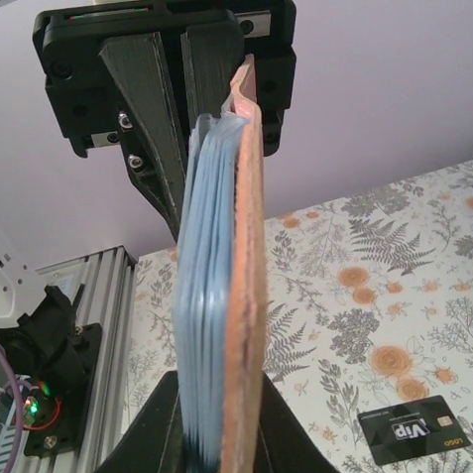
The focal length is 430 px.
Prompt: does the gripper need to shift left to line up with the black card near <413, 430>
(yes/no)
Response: No.

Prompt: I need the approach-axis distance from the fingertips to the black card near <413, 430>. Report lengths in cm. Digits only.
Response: 21.8

